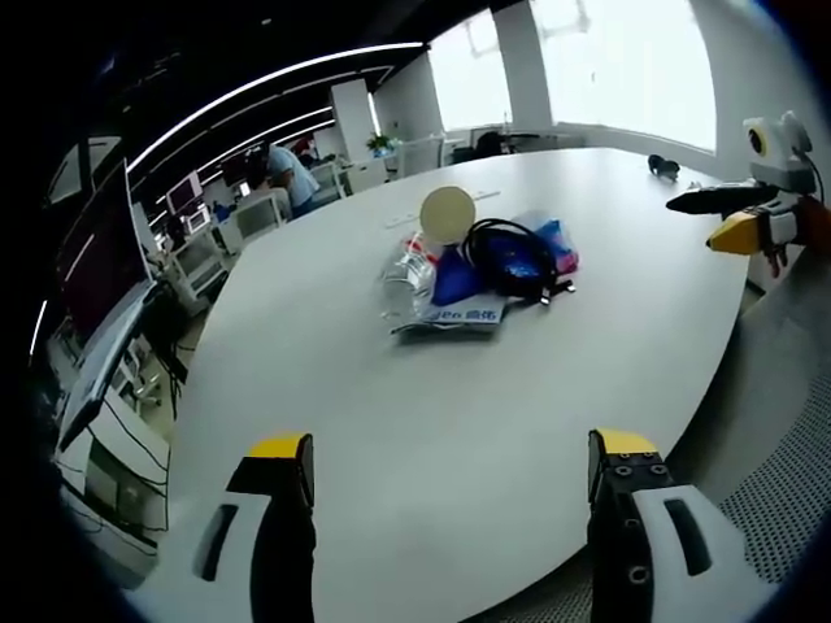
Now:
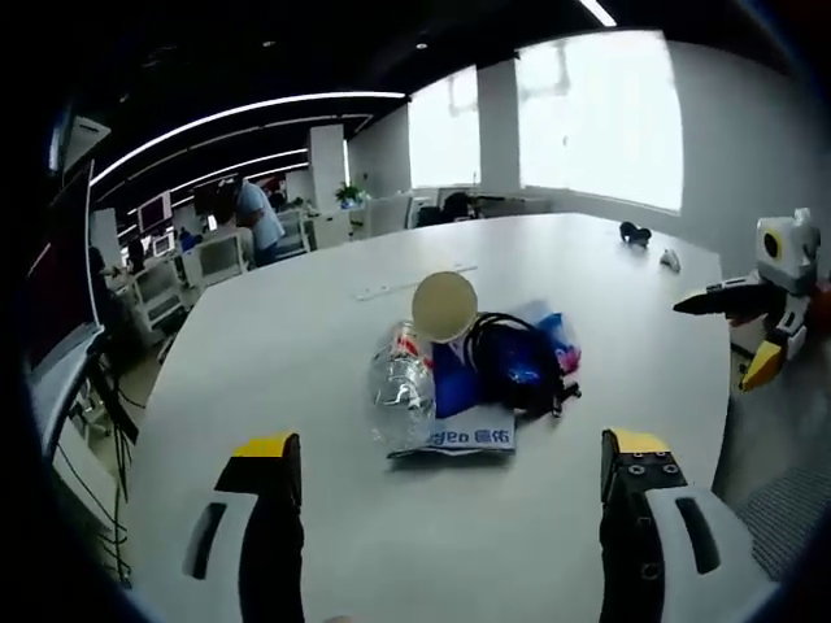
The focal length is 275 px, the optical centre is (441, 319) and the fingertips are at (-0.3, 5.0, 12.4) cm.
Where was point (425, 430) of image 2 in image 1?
[424, 311]
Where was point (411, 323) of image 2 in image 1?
[421, 232]
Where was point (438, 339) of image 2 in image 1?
[442, 242]
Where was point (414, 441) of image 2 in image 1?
[414, 319]
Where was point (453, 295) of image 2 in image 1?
[454, 204]
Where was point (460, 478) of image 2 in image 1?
[452, 349]
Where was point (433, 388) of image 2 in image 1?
[434, 278]
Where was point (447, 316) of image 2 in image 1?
[448, 221]
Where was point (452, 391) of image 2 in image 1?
[453, 283]
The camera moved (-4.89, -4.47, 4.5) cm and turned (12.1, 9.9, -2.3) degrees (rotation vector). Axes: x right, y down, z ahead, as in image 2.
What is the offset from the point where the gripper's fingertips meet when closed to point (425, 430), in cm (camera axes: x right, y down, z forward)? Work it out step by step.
In image 1: (424, 311)
Lens distortion: too large to triangulate
Estimated depth ≈ 21.0 cm
Right of the camera ≈ -1.4 cm
Down from the camera ≈ 8.9 cm
Offset = (right, down, depth) - fingertips = (-1.4, 8.9, 21.0) - (-0.3, 5.0, 12.4) = (-1.1, 3.9, 8.6) cm
If I closed now, would that point be between the fingertips? no
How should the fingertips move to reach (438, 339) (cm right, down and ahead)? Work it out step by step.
In image 1: (442, 242)
Lens distortion: small
Corrected for the turn = (442, 242) rotated by (-12.1, -9.9, 2.3) degrees = (397, 301)
Parallax in x = 397 - 438 = -41 px
Pixels from centre = 397 - 441 = -44 px
Depth = (focal length · move right - pixels from centre · move ahead) / parallax = (275 · (-4.89) - (-44) · 4.5) / (-41) = (-1344.75 - (-198)) / (-41) = -1146.75 / (-41) = 28.0 cm
Right of the camera = (x - centre x) · depth / focal length = (438 - 441) · 28.0 / 275 = -0.3 cm
Down from the camera = (y - centre y) · depth / focal length = (339 - 319) · 28.0 / 275 = 2.0 cm
Offset = (right, down, depth) - fingertips = (-0.3, 2.0, 28.0) - (-0.3, 5.0, 12.4) = (0.0, -3.0, 15.6) cm
If I closed now, would that point be between the fingertips? no
